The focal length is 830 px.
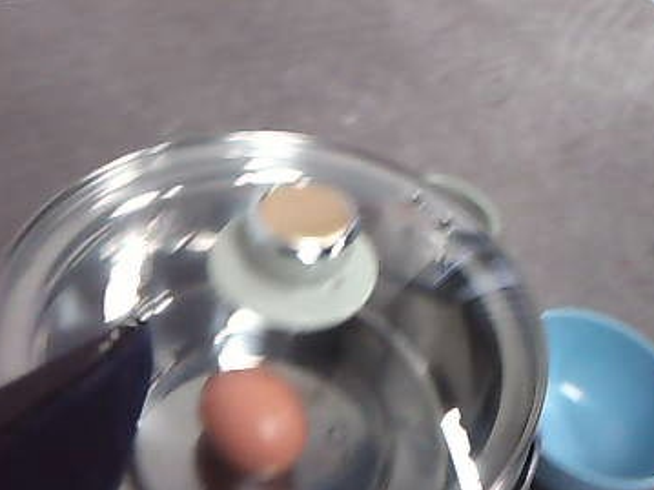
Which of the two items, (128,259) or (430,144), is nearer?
(128,259)

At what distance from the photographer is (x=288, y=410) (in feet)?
1.332

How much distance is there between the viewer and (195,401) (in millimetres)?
104

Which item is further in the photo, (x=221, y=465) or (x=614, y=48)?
(x=614, y=48)

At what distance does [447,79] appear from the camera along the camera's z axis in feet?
2.614

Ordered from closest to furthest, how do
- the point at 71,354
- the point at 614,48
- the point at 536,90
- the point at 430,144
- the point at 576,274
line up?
the point at 71,354
the point at 576,274
the point at 430,144
the point at 536,90
the point at 614,48

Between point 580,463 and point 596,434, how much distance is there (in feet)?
0.074

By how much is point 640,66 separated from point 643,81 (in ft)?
0.092

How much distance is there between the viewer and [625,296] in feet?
2.008

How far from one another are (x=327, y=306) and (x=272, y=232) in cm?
3.8

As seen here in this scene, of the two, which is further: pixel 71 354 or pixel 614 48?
pixel 614 48

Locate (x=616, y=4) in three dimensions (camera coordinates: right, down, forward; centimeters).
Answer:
(36.1, -30.1, 98.4)

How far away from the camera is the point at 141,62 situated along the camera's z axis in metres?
0.739

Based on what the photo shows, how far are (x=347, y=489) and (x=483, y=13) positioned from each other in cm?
63.5

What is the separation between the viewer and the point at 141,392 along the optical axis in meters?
0.108

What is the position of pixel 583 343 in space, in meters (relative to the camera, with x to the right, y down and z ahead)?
(0.161, 0.062, 0.511)

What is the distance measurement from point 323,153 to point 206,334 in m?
0.117

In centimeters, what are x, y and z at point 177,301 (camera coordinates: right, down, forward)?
(-7.7, 2.9, 45.2)

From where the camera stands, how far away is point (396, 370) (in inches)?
18.11

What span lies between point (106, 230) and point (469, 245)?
0.592ft

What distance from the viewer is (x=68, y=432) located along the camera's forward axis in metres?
0.091

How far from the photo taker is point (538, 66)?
0.839m

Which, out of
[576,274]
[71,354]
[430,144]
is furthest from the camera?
[430,144]
